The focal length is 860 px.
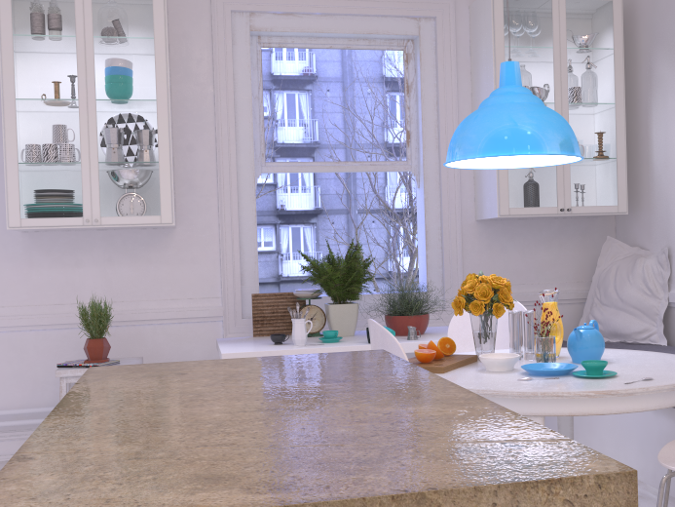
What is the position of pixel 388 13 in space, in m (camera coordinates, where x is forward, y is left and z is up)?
(5.20, -0.31, 1.44)

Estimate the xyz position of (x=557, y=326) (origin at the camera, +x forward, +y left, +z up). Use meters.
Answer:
(3.32, -0.86, -0.28)

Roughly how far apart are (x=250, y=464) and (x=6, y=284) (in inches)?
166

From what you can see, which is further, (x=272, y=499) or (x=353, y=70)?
(x=353, y=70)

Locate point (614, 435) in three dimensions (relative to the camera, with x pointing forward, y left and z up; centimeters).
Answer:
(401, -131, -86)

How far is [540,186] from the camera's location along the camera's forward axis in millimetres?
4946

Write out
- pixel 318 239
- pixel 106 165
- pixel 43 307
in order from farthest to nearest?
pixel 318 239, pixel 43 307, pixel 106 165

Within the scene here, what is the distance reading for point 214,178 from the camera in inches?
198

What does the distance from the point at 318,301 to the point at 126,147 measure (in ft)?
4.66

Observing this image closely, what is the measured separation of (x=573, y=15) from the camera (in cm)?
498

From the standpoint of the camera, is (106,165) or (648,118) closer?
(106,165)

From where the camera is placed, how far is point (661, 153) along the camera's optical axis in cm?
489

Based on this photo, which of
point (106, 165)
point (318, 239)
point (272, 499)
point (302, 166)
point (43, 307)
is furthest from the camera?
point (318, 239)

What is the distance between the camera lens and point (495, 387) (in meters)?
2.69

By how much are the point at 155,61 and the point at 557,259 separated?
2676 millimetres

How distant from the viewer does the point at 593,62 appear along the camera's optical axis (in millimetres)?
5006

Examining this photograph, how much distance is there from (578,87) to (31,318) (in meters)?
3.35

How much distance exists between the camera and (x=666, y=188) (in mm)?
4845

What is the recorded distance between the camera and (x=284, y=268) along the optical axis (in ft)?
27.7

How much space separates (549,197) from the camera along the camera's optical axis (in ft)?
16.3

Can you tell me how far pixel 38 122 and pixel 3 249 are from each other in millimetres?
791

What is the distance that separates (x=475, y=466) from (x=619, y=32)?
183 inches

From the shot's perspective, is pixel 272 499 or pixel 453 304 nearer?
pixel 272 499
